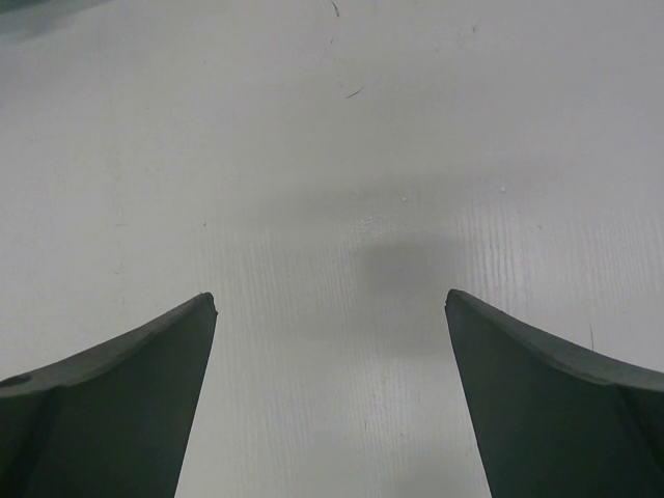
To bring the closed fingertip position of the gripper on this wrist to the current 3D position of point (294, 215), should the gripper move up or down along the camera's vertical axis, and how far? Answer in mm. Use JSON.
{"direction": "up", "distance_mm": 49}

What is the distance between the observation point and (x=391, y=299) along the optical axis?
1.001 ft

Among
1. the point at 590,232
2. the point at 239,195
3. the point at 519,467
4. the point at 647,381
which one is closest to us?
the point at 647,381

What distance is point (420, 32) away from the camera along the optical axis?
0.977ft

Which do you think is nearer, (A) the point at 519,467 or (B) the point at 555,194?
(A) the point at 519,467

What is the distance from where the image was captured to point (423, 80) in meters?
0.298

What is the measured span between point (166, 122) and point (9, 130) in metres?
0.170

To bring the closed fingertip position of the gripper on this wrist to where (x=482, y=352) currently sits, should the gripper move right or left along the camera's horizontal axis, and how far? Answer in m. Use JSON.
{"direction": "right", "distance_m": 0.044}

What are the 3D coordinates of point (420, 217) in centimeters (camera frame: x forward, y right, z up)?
(30.0, 6.5, 2.8)

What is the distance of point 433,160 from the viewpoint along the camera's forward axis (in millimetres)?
297

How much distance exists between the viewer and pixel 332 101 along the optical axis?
1.026 ft

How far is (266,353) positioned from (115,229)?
0.175m

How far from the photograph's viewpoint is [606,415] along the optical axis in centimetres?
6.3

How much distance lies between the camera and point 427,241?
0.299 meters

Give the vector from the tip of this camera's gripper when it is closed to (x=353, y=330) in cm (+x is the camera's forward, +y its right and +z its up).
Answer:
(16.3, 1.7, -4.1)

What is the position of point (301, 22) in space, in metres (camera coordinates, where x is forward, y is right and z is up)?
(0.317, -0.025, 0.183)

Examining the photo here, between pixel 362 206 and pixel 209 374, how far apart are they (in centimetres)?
18.9

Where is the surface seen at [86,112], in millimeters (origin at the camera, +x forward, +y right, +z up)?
(363, -223, 129)

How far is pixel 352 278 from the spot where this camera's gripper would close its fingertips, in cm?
16.3

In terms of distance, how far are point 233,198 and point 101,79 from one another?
0.171 metres

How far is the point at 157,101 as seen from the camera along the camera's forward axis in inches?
13.64

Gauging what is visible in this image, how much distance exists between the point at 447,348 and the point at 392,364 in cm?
4.3

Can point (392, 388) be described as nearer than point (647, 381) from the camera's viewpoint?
No

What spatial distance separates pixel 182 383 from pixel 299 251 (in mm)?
207

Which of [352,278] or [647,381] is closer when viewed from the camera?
[647,381]

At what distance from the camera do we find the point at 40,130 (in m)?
0.375

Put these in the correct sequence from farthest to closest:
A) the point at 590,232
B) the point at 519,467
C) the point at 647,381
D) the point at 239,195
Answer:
the point at 239,195 → the point at 590,232 → the point at 519,467 → the point at 647,381
